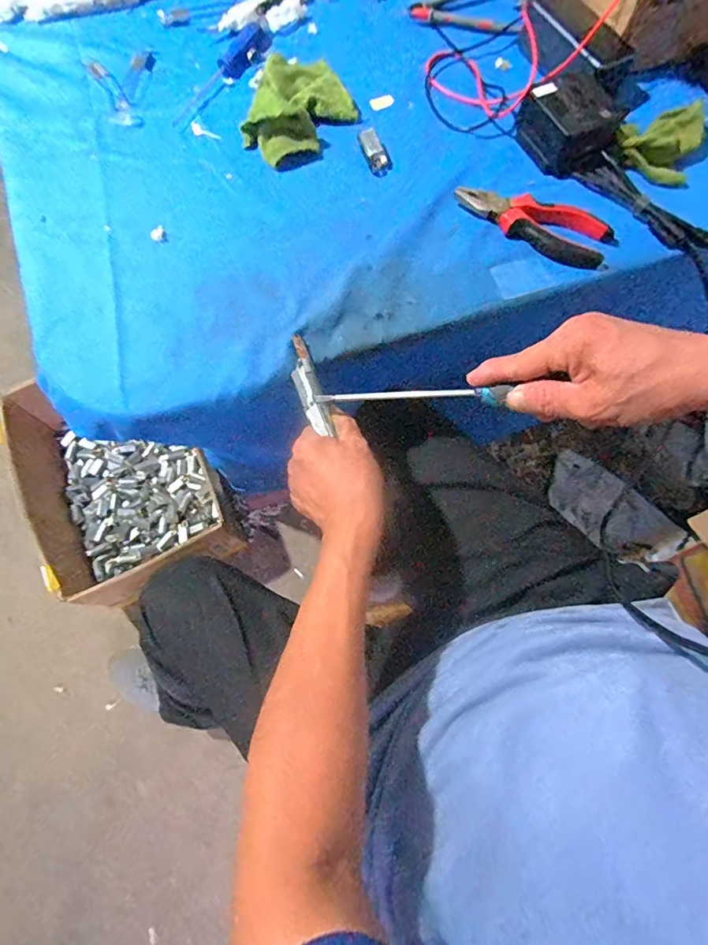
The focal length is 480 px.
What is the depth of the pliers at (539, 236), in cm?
47.2
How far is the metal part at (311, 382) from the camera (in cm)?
42.2
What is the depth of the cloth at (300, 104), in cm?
51.0
